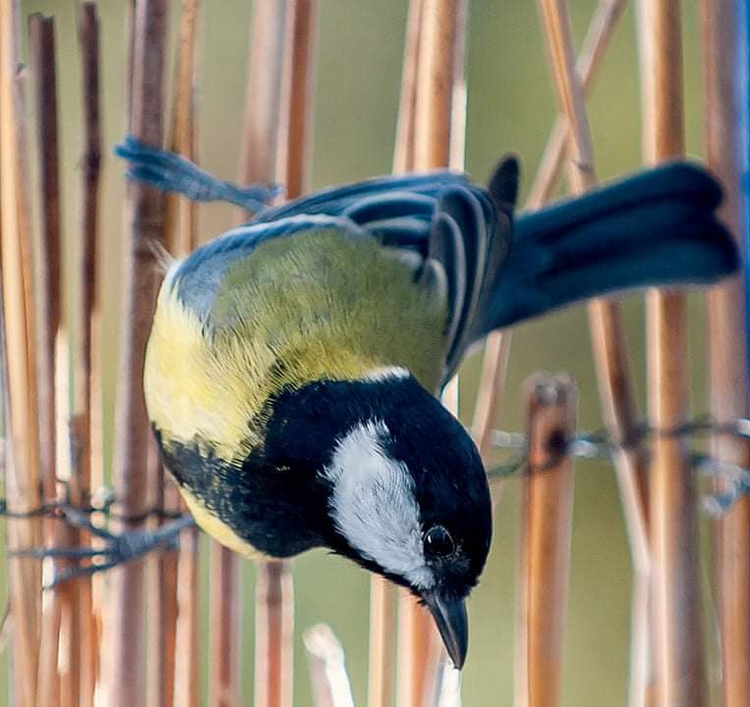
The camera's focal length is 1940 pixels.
Looking through the camera, the bamboo cane at pixel (x=85, y=337) is about 13.5 inches away.
The estimated depth of the bird from the camera is 14.6 inches.
Along the camera's viewing axis, the vertical bamboo stalk at pixel (x=382, y=587) is 13.9 inches out.
